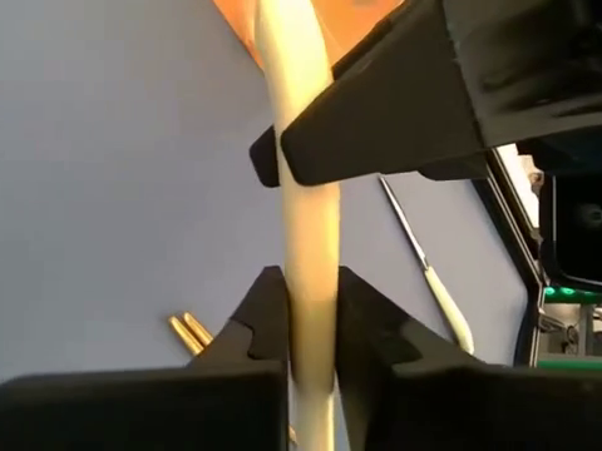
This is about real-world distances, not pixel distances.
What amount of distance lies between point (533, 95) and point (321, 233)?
48mm

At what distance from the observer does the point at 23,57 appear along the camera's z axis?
0.18m

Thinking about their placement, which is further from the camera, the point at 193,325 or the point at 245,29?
the point at 245,29

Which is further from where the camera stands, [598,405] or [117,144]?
[117,144]

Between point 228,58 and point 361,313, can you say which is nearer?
point 361,313

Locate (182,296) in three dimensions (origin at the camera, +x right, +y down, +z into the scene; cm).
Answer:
(-6.7, 4.0, 22.3)

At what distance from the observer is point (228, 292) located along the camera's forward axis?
0.25m

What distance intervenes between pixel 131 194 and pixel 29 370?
3.77 inches

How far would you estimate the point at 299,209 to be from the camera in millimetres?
89

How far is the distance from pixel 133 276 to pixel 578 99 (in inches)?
7.61

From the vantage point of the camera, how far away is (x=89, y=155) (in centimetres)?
19.7

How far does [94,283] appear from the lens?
18.9 centimetres

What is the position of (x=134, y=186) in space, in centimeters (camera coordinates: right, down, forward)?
(-9.1, -2.1, 21.2)

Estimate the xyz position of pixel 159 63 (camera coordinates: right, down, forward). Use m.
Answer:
(-0.085, -0.098, 0.235)

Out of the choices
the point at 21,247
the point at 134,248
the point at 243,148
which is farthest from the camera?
the point at 243,148

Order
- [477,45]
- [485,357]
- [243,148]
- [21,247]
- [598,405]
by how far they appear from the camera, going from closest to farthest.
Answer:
[598,405], [477,45], [21,247], [243,148], [485,357]

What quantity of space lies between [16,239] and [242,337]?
155 mm

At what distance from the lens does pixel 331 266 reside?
0.09 meters

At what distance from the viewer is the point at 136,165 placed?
21.4cm

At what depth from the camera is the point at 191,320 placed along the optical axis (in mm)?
219

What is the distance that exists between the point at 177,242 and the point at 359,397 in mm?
171

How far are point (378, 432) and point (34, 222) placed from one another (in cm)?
17.6

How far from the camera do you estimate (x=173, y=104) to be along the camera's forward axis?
237 millimetres
